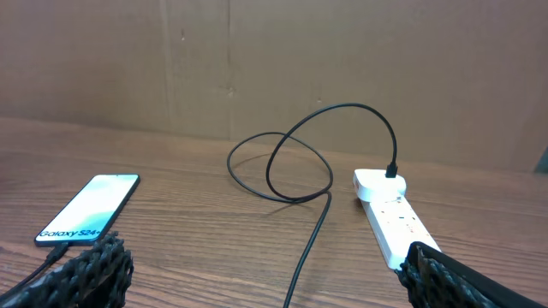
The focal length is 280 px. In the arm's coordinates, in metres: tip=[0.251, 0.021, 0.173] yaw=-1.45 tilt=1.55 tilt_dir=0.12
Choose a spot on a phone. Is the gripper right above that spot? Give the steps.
Phone: pixel (82, 222)
Spot straight below the gripper: below the picture
Error right in the picture ≈ -0.239 m
Error up in the picture ≈ 0.211 m
Picture right, in the arm's axes = (cos(yaw), sin(yaw)) = (cos(-1.45), sin(-1.45)) = (0.121, -0.993)
Picture up, in the arm's axes = (-sin(yaw), cos(yaw)) = (0.993, 0.121)
Move = error right × picture right + error up × picture up = -0.239 × (0.121, -0.993) + 0.211 × (0.993, 0.121) = (0.181, 0.263) m
New position = tip + move = (0.251, 0.021) + (0.181, 0.263) = (0.432, 0.284) m
Length of the move = √(0.181² + 0.263²) = 0.319 m
Lined up (within 0.02 m)? 0.319 ≥ 0.02, so no
